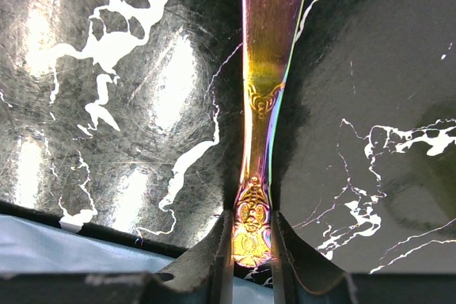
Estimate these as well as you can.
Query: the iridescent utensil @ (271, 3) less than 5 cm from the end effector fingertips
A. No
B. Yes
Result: A.
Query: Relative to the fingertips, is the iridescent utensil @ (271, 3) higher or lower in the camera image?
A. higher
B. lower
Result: A.
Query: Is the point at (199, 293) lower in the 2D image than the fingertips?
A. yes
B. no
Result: A.
